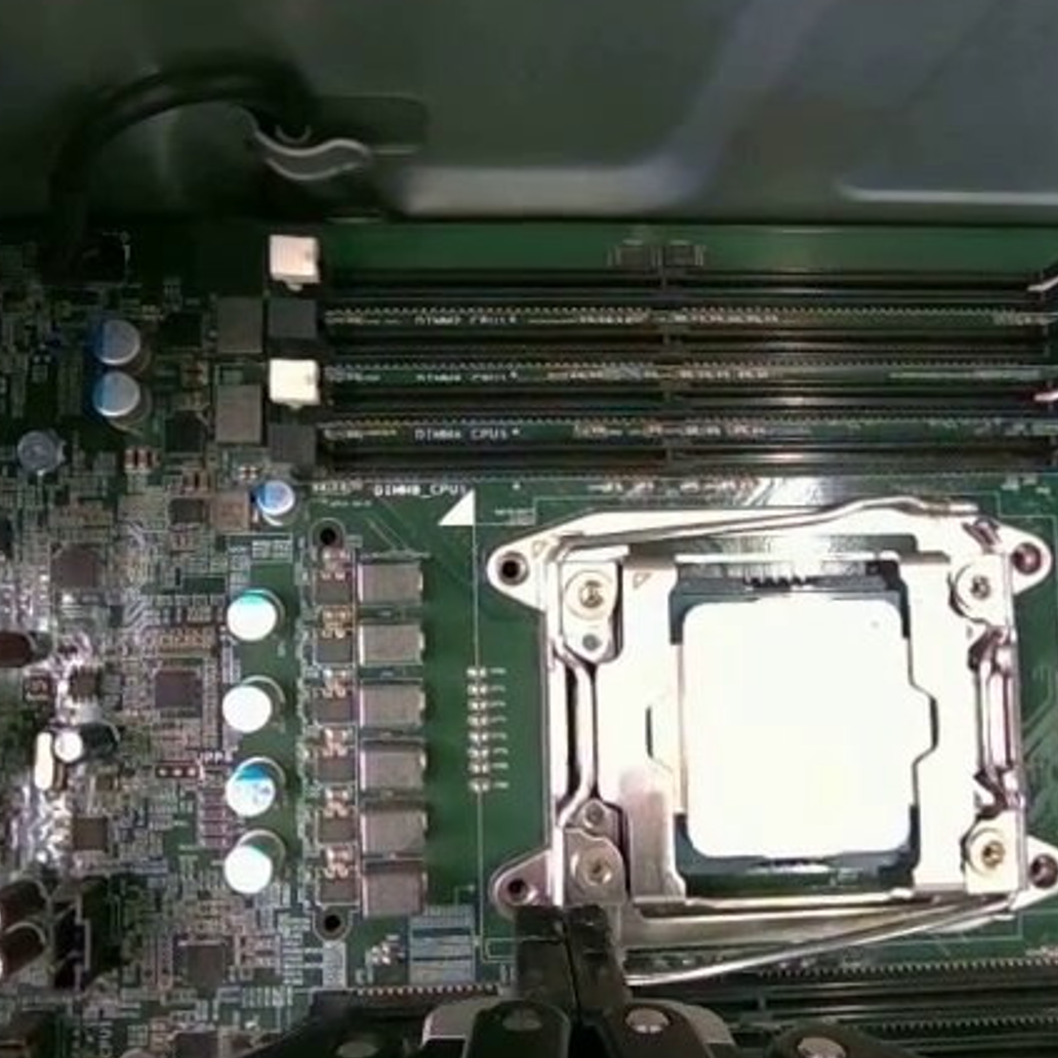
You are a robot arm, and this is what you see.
If the hand sits mid-frame, which side of it, left or right, has more room to spare because of the cpu?

left

Would swinging the camera right bring the cpu closer to the middle of the image?

yes

Would the lever sit on the right once the photo is rotated through 180 degrees?

no

